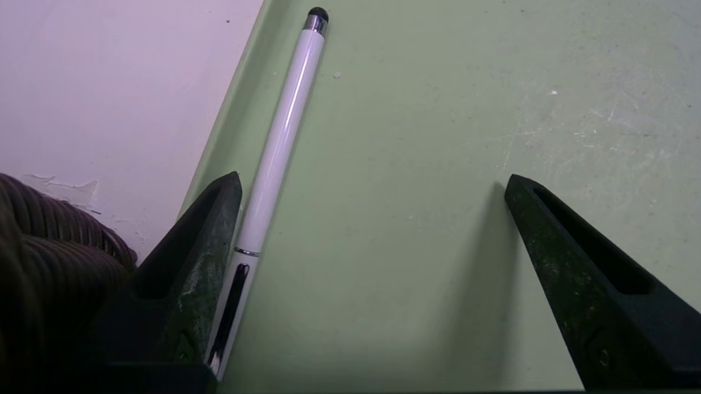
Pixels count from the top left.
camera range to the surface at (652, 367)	63 mm
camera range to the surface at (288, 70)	137 mm
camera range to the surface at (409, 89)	134 mm
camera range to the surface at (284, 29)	139 mm
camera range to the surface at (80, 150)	145 mm
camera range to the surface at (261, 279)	129 mm
